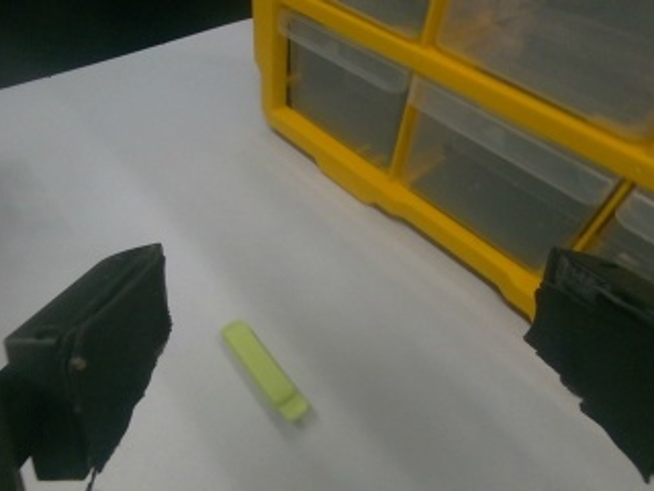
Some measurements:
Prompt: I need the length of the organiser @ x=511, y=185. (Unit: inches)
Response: Roughly 4.3 inches at its longest.

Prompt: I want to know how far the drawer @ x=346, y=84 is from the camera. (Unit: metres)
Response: Approximately 0.305 metres.

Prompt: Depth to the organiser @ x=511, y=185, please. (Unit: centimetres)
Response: Maybe 24.4 centimetres.

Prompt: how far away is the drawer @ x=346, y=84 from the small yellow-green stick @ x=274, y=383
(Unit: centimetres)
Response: Roughly 20.2 centimetres in a straight line.

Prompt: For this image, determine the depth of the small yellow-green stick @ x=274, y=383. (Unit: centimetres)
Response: I'd say 22.5 centimetres.

